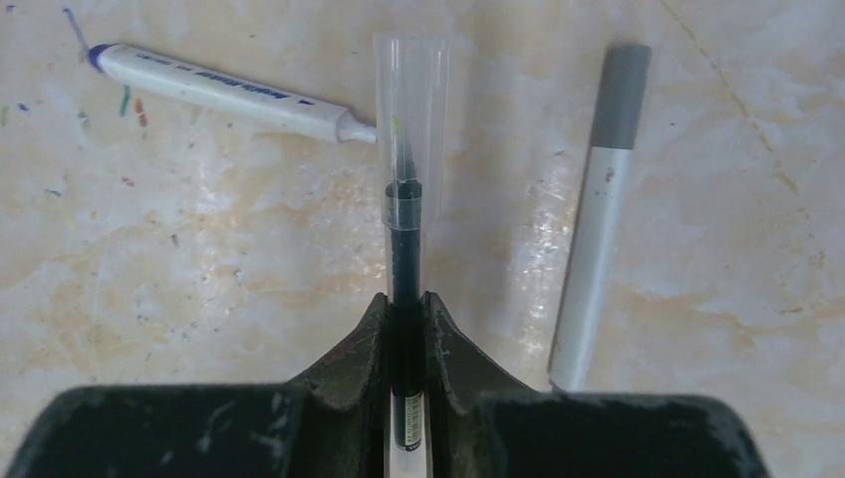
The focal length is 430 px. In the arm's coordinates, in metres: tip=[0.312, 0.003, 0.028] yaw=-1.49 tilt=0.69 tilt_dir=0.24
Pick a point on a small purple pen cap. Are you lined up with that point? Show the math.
Small purple pen cap: at (101, 47)
Spot straight below the gripper: (411, 301)
Gap right in the picture ≈ -0.116 m
Gap up in the picture ≈ 0.088 m
Picture right, in the arm's axes = (cos(yaw), sin(yaw)) = (cos(-1.49), sin(-1.49)) = (0.081, -0.997)
Picture up, in the arm's axes = (-sin(yaw), cos(yaw)) = (0.997, 0.081)
Move = gap right * picture right + gap up * picture up = -0.116 * (0.081, -0.997) + 0.088 * (0.997, 0.081) = (0.078, 0.123) m
Target = tip + move = (0.312, 0.003) + (0.078, 0.123) = (0.390, 0.126) m
Length of the move = sqrt(0.078^2 + 0.123^2) = 0.146 m
Lined up (within 0.02 m)? 0.146 >= 0.02, so no
